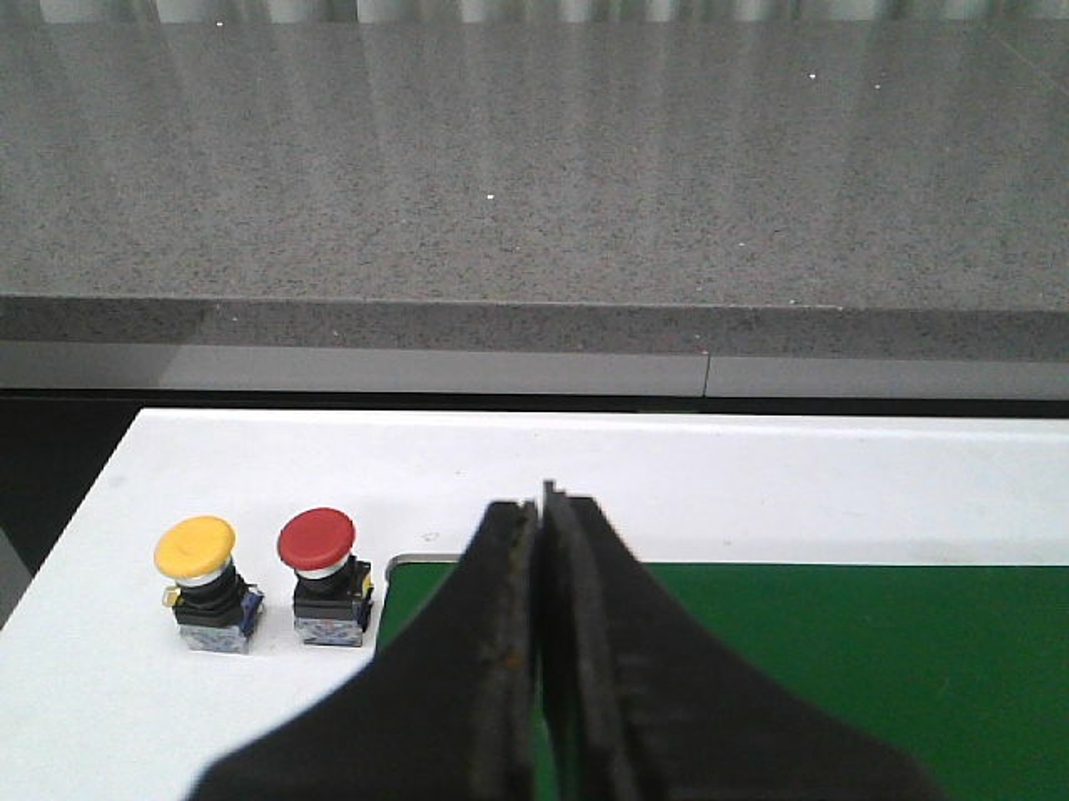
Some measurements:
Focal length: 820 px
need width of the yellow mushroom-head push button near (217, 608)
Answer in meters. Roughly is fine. 0.04 meters
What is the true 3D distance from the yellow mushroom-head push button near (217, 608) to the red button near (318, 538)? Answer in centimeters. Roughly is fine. 7 centimeters
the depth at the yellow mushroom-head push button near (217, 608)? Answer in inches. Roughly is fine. 17 inches
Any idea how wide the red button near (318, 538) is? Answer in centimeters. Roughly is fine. 4 centimeters
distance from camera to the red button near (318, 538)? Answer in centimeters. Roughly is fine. 42 centimeters
